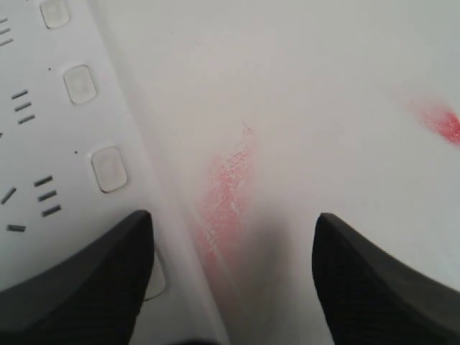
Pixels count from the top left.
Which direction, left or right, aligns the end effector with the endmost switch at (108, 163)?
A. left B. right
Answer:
A
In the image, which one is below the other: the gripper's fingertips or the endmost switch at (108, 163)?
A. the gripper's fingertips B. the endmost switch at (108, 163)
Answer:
A
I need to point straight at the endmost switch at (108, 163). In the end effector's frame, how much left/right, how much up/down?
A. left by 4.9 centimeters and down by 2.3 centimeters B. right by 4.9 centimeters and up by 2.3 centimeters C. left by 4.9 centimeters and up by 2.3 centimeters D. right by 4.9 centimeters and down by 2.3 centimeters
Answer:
C
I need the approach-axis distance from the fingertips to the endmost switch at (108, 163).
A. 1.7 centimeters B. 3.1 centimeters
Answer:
B
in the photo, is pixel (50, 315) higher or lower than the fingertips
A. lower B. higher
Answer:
A
